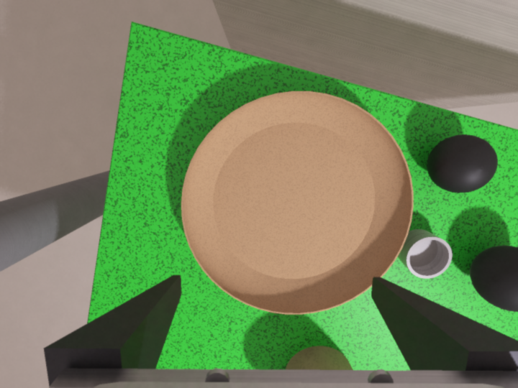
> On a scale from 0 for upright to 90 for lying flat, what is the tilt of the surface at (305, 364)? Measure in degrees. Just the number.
4
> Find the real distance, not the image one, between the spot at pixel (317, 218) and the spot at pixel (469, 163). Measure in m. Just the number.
0.147
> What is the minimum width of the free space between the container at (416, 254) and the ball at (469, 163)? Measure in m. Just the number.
0.049
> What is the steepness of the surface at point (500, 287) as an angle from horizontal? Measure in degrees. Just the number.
50
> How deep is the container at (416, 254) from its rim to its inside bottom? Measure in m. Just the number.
0.020
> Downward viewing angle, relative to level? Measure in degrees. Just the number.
77
